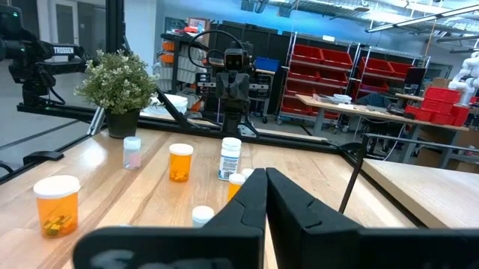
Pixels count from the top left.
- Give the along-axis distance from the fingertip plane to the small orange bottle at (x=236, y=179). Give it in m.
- Close to 0.247m.
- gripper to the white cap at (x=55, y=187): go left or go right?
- Left!
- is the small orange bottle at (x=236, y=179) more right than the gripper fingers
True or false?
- false
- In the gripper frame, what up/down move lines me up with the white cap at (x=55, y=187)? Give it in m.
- It's 0.104m down in the gripper's frame.
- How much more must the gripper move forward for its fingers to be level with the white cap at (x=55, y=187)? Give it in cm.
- Around 15.3cm to go.
